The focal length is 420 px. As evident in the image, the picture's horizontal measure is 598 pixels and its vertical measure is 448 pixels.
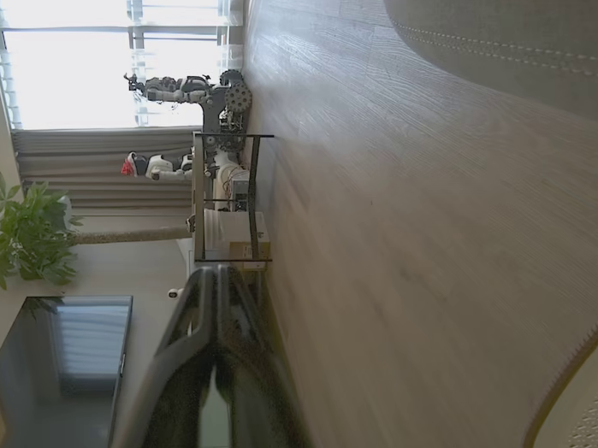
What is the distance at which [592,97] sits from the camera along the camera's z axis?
23.0cm

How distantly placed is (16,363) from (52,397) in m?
0.49

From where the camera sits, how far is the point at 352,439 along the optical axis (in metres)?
1.37

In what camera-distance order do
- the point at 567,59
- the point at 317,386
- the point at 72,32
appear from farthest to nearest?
the point at 72,32 > the point at 317,386 > the point at 567,59

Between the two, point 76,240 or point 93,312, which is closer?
point 93,312

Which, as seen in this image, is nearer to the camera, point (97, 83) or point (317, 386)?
point (317, 386)

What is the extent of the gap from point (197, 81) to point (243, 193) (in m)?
1.35

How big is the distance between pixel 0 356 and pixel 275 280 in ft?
6.99

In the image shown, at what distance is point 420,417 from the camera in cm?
98.3

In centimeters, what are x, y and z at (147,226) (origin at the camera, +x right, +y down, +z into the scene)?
(-169.7, 1.5, 454.5)

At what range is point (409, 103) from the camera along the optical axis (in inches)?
42.38

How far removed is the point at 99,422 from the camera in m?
2.34

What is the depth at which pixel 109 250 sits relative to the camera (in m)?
4.14

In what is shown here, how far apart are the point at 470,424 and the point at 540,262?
0.34 meters

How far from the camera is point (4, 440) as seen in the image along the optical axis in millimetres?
2131

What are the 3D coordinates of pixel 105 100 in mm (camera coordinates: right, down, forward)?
(-2216, -1448, 4604)

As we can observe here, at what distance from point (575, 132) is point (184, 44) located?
15.126ft

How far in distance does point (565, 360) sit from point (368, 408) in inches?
28.77

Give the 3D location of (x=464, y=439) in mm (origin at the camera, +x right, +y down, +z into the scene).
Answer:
(308, 405, 830)

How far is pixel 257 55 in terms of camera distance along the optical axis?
3.31 m

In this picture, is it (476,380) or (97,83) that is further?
(97,83)

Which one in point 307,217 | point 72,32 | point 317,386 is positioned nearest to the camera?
point 317,386

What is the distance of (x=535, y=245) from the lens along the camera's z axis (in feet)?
2.28
